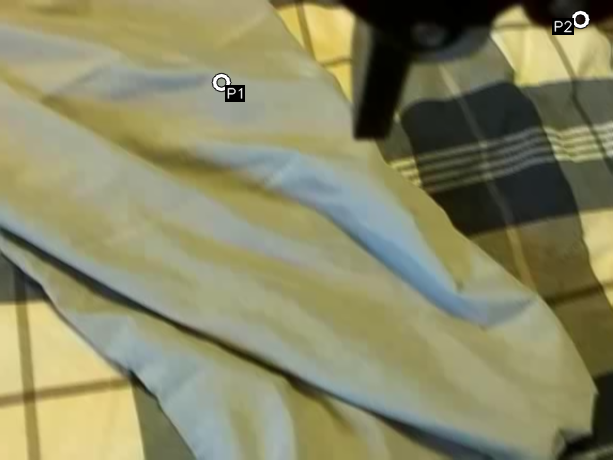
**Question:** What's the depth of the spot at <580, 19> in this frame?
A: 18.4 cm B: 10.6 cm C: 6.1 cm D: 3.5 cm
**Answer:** B

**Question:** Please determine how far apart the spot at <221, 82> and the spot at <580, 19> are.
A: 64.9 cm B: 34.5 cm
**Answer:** A

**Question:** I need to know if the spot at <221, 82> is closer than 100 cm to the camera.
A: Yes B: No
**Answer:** A

